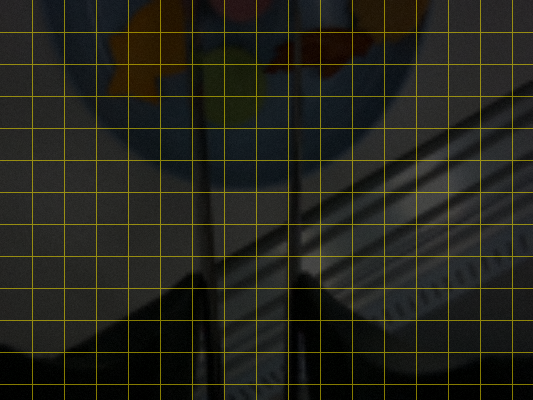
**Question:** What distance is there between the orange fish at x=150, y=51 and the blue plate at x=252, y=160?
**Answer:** 84 millimeters

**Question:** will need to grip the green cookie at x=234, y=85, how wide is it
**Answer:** 36 millimeters

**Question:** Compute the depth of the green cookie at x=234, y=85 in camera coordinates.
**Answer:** 218 millimeters

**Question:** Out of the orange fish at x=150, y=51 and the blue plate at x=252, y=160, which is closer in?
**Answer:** the orange fish

